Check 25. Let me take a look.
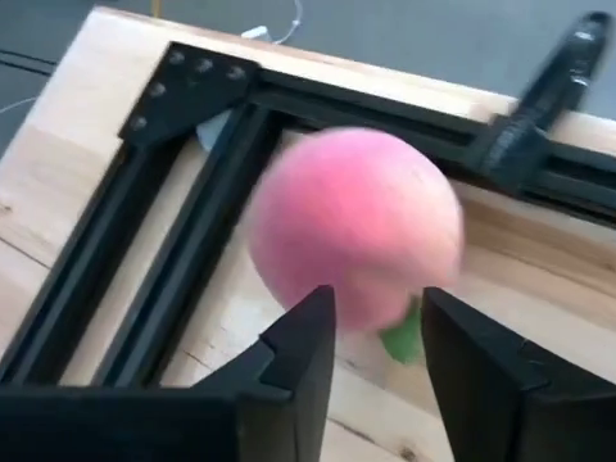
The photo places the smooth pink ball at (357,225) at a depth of 12.3 cm.
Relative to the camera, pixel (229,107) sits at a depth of 21.1 cm.
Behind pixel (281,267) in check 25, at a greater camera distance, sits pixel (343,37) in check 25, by 116.7 cm.
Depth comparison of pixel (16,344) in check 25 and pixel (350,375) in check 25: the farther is pixel (16,344) in check 25.
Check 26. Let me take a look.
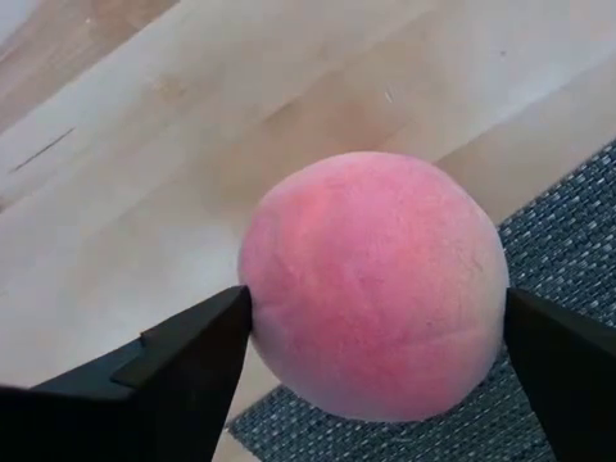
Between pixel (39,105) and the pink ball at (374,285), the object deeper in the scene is pixel (39,105).
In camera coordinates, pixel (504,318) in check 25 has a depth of 15.1 cm.
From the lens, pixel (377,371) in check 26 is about 9.5 cm away.
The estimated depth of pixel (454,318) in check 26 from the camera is 9.3 cm.
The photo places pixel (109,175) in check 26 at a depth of 14.6 cm.
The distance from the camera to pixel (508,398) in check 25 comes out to 5.8 cm.
